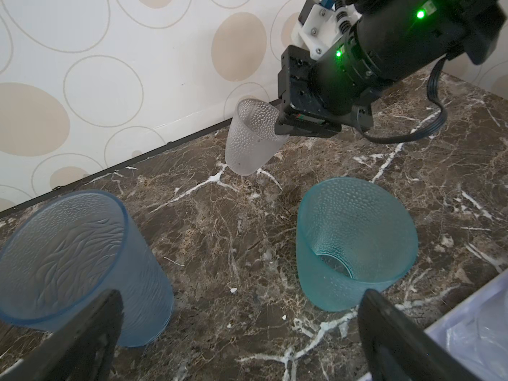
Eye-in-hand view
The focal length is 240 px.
Prompt: Would tapping the teal tumbler @ (357, 242) from the left move it closer to the middle of the image?
Response: no

Prompt: Scanning the camera image from right to left, does the teal tumbler @ (357, 242) show up later than the gripper?
Response: no

